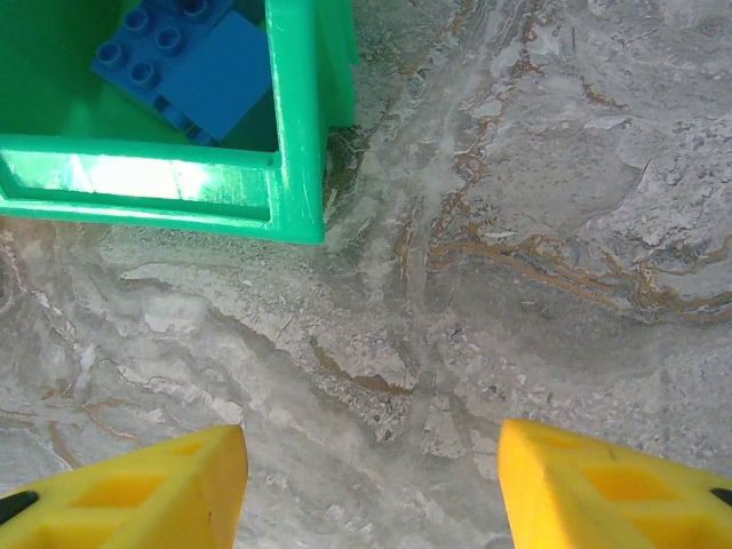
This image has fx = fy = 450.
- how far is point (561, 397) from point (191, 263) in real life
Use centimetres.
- Approx. 14.2 cm.
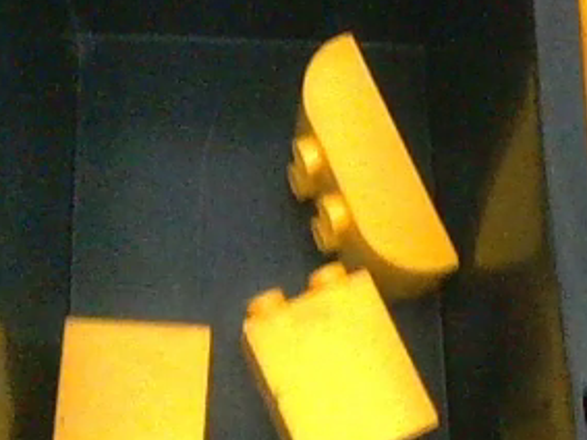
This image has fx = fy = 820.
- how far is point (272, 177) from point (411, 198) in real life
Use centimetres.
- Approx. 4.7 cm.
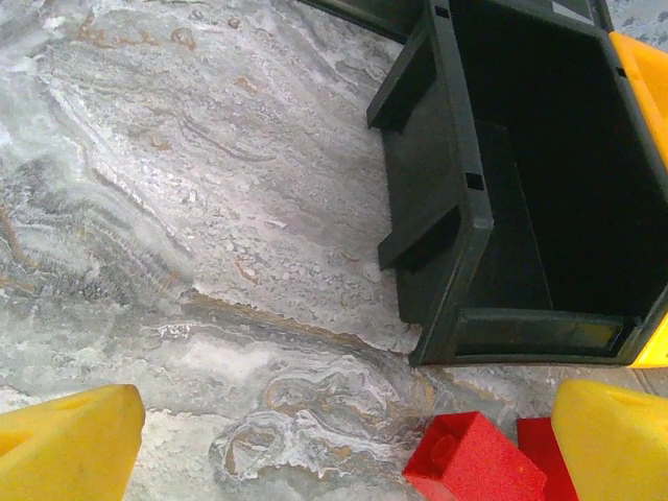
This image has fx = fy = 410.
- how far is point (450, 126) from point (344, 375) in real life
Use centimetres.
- Approx. 11.4 cm.
